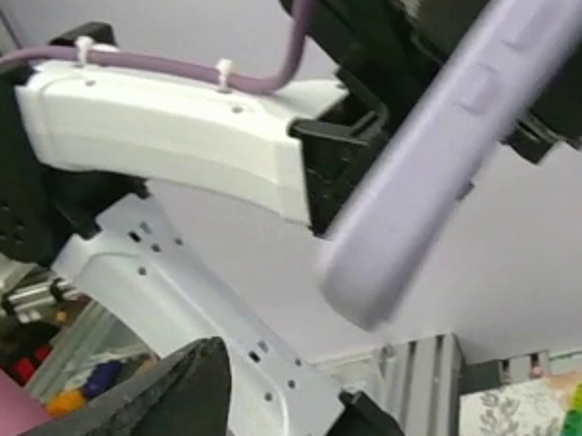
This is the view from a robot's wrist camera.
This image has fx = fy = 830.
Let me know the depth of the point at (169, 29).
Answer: 77.7 centimeters.
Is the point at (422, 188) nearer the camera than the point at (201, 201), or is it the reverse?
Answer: The point at (422, 188).
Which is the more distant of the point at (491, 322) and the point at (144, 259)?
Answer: The point at (491, 322).
